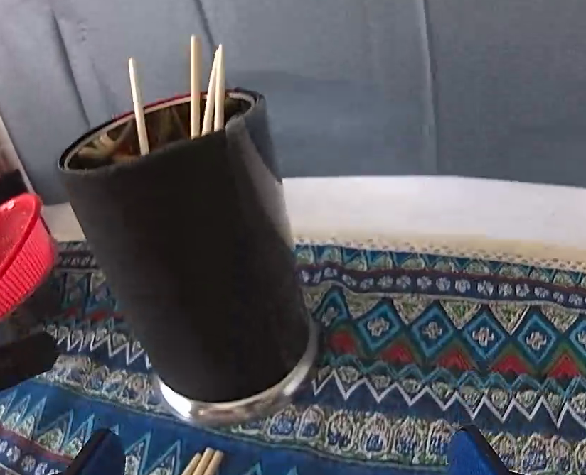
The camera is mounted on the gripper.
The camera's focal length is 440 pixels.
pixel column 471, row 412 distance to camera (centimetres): 21.5
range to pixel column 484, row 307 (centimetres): 28.3
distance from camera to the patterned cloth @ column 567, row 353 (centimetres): 23.4
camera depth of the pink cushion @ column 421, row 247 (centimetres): Can't see any pink cushion.
